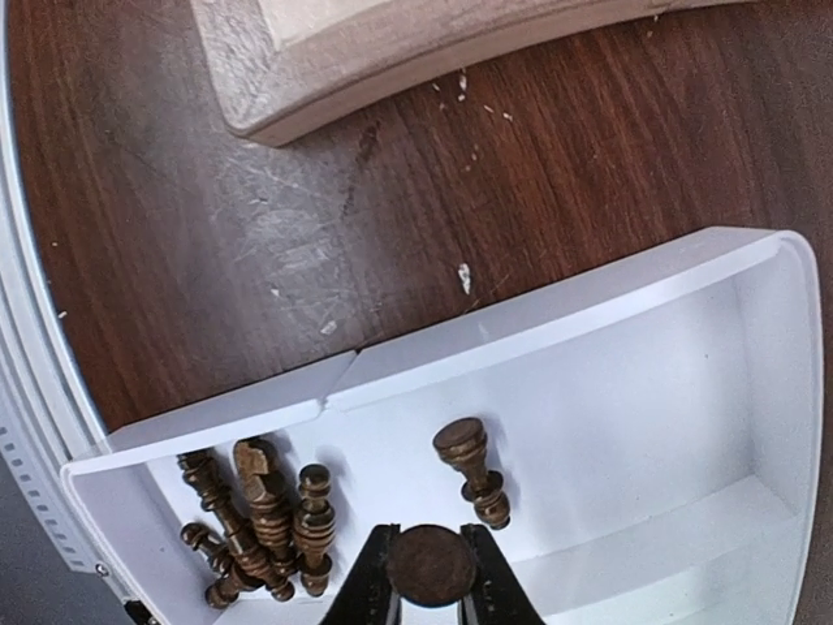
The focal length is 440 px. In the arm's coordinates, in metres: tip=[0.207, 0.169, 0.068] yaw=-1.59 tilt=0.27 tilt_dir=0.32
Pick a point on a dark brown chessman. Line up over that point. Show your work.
Dark brown chessman: pixel (461, 442)
Spot straight below the gripper: (441, 463)
Gap right in the image ~ 0.007 m
Gap up in the image ~ 0.008 m
Image right, in the arm's axes = (cos(yaw), sin(yaw)) = (cos(-1.59), sin(-1.59)) = (-0.019, -1.000)
Image up, in the arm's axes = (-sin(yaw), cos(yaw)) = (1.000, -0.019)
Move = gap right * image right + gap up * image up = 0.007 * (-0.019, -1.000) + 0.008 * (1.000, -0.019) = (0.008, -0.007) m
New position = tip + move = (0.207, 0.169) + (0.008, -0.007) = (0.215, 0.162) m
Distance to move = sqrt(0.008**2 + (-0.007)**2) = 0.011 m
Lined up before moving (within 0.02 m)? 0.011 < 0.02, so yes
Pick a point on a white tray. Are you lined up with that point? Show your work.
White tray: pixel (643, 389)
Spot straight below the gripper: (441, 463)
Gap right in the image ~ 0.069 m
Gap up in the image ~ 0.019 m
Image right, in the arm's axes = (cos(yaw), sin(yaw)) = (cos(-1.59), sin(-1.59)) = (-0.019, -1.000)
Image up, in the arm's axes = (-sin(yaw), cos(yaw)) = (1.000, -0.019)
Move = gap right * image right + gap up * image up = 0.069 * (-0.019, -1.000) + 0.019 * (1.000, -0.019) = (0.018, -0.069) m
New position = tip + move = (0.207, 0.169) + (0.018, -0.069) = (0.225, 0.100) m
Distance to move = sqrt(0.018**2 + (-0.069)**2) = 0.071 m
Lined up (within 0.02 m)? 0.071 >= 0.02, so no
